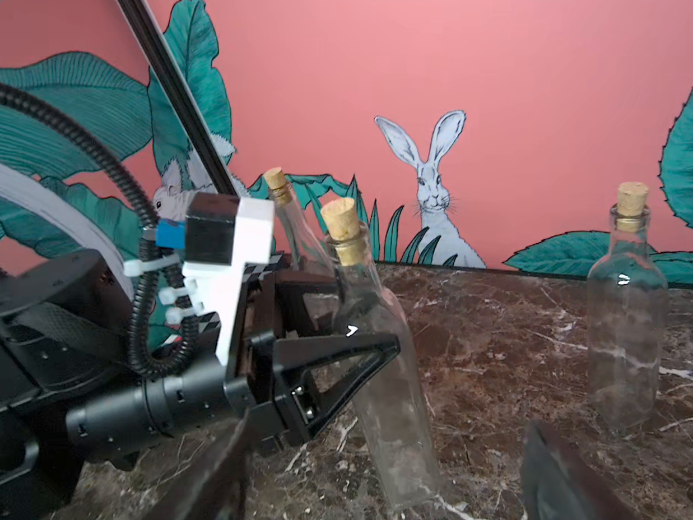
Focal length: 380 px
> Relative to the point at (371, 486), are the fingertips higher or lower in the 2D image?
higher
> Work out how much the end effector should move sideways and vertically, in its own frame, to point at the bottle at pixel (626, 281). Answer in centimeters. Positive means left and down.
(-21.8, 11.0)
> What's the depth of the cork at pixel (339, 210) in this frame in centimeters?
22.9
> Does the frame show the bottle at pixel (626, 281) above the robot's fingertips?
yes
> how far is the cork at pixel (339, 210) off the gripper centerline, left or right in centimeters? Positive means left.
2.9
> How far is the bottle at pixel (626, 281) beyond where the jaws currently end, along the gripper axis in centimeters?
22.4
